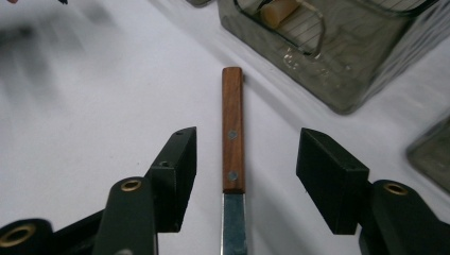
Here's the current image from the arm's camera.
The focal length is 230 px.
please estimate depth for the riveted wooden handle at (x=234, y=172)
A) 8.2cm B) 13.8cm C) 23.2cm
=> B) 13.8cm
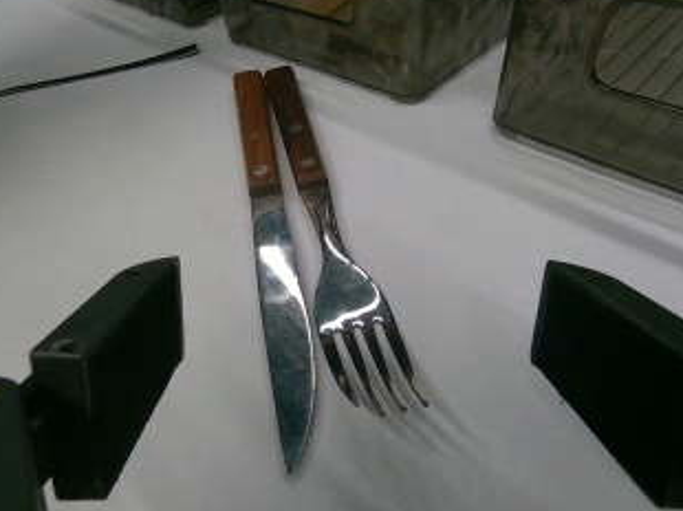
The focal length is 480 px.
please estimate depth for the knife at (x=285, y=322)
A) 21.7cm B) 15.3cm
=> B) 15.3cm
